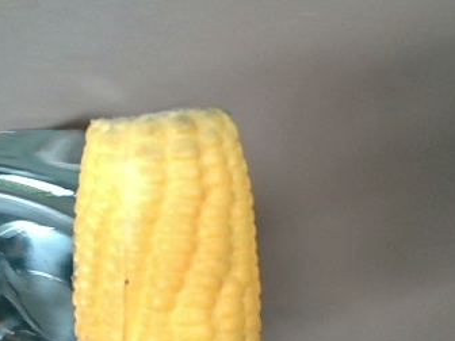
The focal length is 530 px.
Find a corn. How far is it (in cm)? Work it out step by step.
Pixel: (167, 268)
Endpoints: (76, 314), (259, 314)
Size in the image = 259 − 76 = 183 px
Real size ≈ 4.3 cm
Depth = focal length × real size / size in the image = 530 × 4.3 / 183 = 12.5 cm
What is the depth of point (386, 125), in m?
0.360
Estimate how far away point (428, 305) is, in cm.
39.7
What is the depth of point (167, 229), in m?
0.115
